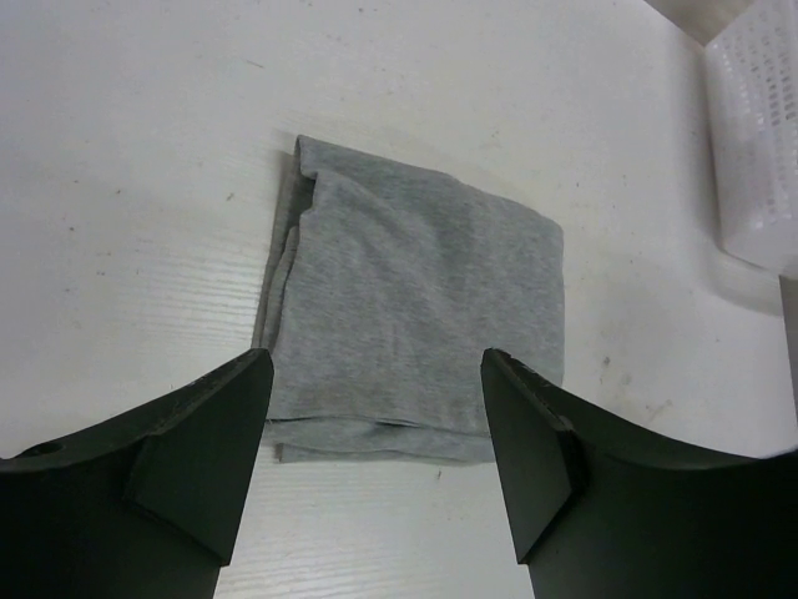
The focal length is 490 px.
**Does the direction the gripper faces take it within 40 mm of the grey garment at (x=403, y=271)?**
nope

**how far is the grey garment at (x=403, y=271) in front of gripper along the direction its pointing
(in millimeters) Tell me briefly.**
Estimated 122 mm.

